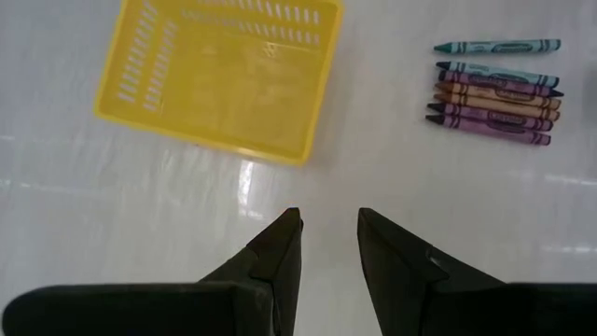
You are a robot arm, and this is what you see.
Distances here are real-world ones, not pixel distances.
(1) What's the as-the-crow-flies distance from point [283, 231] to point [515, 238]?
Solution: 8.8 in
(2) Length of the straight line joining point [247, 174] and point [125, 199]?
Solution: 4.0 in
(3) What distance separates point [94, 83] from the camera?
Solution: 10.3 in
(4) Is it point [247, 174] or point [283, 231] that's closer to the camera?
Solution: point [283, 231]
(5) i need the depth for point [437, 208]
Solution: 9.2 in
